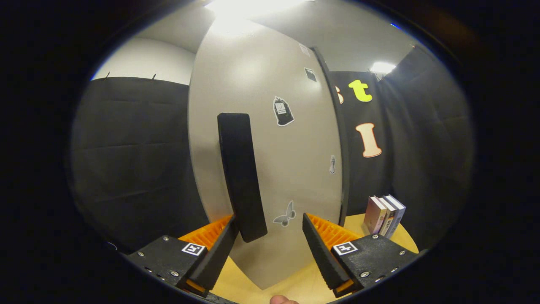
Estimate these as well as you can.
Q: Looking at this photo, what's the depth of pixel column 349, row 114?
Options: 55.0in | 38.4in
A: 38.4in
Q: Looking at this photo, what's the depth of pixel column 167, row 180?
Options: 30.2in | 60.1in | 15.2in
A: 30.2in
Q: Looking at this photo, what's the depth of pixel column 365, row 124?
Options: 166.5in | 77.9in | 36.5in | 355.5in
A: 36.5in
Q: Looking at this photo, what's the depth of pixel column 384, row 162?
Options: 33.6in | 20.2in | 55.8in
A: 33.6in
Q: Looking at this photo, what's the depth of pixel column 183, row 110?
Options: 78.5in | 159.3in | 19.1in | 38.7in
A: 38.7in
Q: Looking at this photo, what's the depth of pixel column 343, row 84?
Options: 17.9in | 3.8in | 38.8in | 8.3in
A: 38.8in
